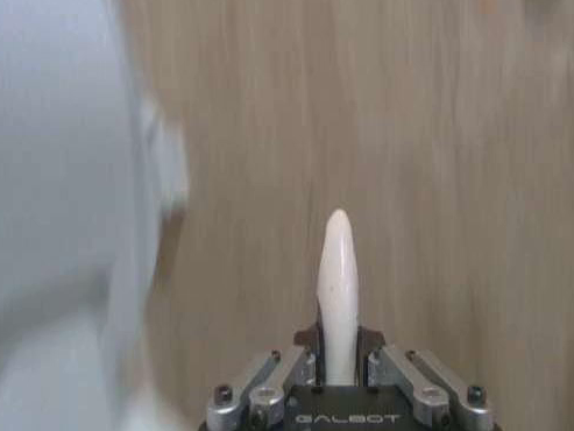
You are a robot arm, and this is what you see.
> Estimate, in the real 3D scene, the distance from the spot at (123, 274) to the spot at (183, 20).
353 mm
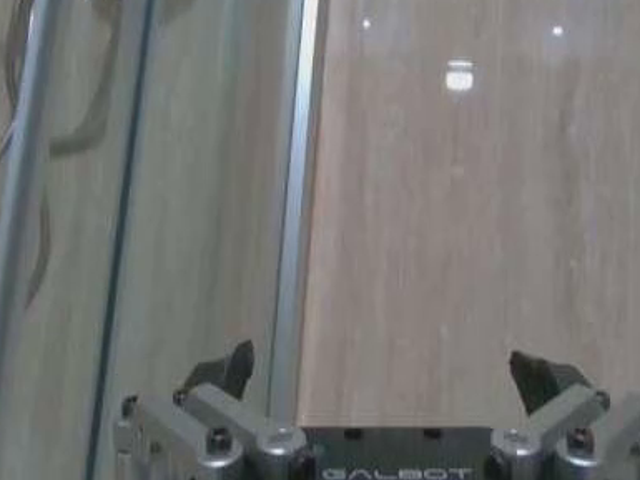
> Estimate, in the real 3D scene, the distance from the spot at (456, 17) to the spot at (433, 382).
356 mm
